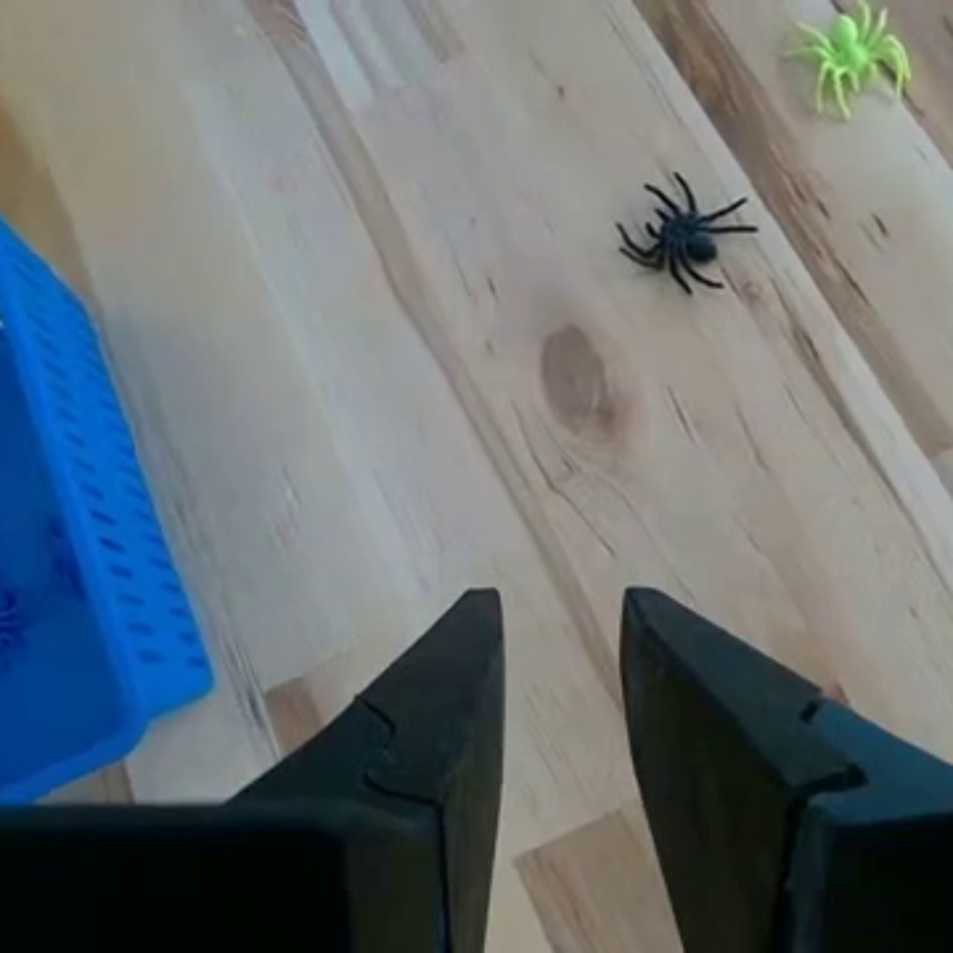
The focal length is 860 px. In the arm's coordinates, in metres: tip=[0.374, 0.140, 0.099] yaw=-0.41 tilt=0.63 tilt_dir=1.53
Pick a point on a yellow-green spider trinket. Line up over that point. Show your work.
Yellow-green spider trinket: at (851, 54)
Spot straight below the gripper: (643, 647)
Offset right in the picture: about 0.060 m
Offset up in the picture: about 0.154 m
Picture right, in the arm's axes = (cos(yaw), sin(yaw)) = (cos(-0.41), sin(-0.41)) = (0.917, -0.399)
Picture up, in the arm's axes = (-sin(yaw), cos(yaw)) = (0.399, 0.917)
Move = offset right * picture right + offset up * picture up = 0.060 * (0.917, -0.399) + 0.154 * (0.399, 0.917) = (0.116, 0.117) m
Goal = tip + move = (0.374, 0.140) + (0.116, 0.117) = (0.490, 0.257) m
Distance to move = sqrt(0.116^2 + 0.117^2) = 0.165 m
Lined up before the move (within 0.02 m)? 0.165 >= 0.02, so no
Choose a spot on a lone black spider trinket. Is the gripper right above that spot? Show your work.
Lone black spider trinket: at (689, 236)
Spot straight below the gripper: (643, 647)
Offset right in the picture: about 0.016 m
Offset up in the picture: about 0.106 m
Picture right, in the arm's axes = (cos(yaw), sin(yaw)) = (cos(-0.41), sin(-0.41)) = (0.917, -0.399)
Picture up, in the arm's axes = (-sin(yaw), cos(yaw)) = (0.399, 0.917)
Move = offset right * picture right + offset up * picture up = 0.016 * (0.917, -0.399) + 0.106 * (0.399, 0.917) = (0.057, 0.091) m
Goal = tip + move = (0.374, 0.140) + (0.057, 0.091) = (0.431, 0.231) m
Distance to move = sqrt(0.057^2 + 0.091^2) = 0.107 m
Lined up (within 0.02 m)? 0.107 >= 0.02, so no
